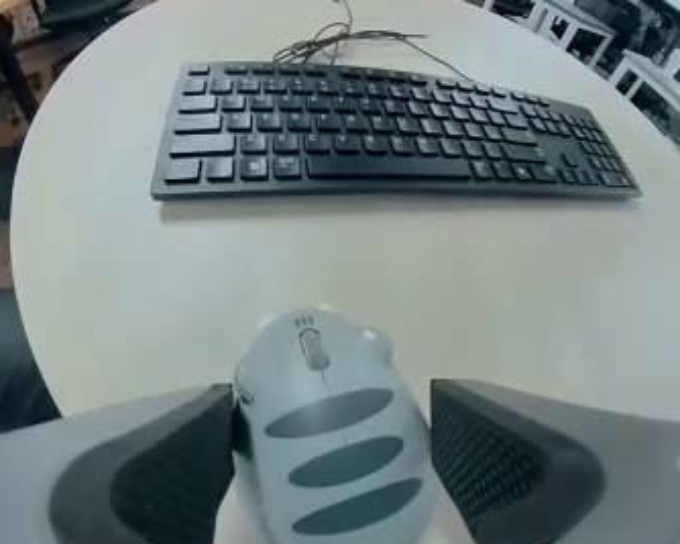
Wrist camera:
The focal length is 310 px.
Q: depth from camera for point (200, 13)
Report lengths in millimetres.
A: 295 millimetres.
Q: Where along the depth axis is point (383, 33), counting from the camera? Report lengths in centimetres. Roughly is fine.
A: The depth is 31 centimetres.
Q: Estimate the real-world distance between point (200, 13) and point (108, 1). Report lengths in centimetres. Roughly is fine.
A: ~157 centimetres
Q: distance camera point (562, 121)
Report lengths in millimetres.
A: About 252 millimetres from the camera.
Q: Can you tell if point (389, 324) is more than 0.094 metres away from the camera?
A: Yes.
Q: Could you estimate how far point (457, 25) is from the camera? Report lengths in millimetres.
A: It's roughly 424 millimetres from the lens.
